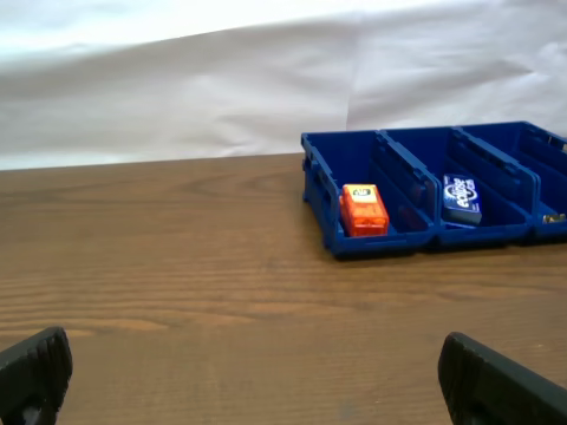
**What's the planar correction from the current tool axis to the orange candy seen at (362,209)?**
right by 3.8 inches, then down by 3.7 inches

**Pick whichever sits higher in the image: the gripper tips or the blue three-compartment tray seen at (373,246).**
the blue three-compartment tray seen at (373,246)

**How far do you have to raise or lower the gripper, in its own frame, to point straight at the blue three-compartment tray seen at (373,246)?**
down by 4.8 inches

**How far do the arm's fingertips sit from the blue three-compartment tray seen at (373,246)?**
11.9 inches

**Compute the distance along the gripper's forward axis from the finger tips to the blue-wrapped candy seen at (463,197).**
11.9 inches

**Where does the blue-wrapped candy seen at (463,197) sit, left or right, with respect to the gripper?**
right

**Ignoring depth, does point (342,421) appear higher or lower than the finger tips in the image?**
lower

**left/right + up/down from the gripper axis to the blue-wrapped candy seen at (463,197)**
right by 8.1 inches, then down by 3.4 inches

